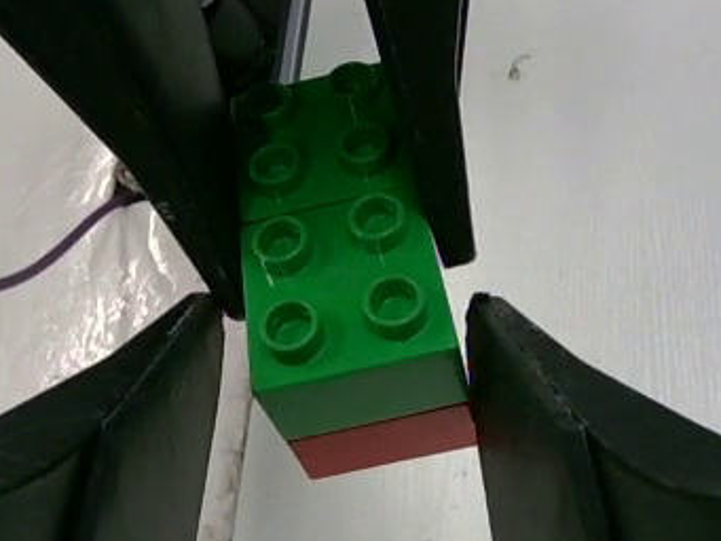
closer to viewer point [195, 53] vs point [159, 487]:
Point [159, 487]
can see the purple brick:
False
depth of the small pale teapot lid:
Not in view
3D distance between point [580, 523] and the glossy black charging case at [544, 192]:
Glossy black charging case not visible
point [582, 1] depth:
44.8 cm
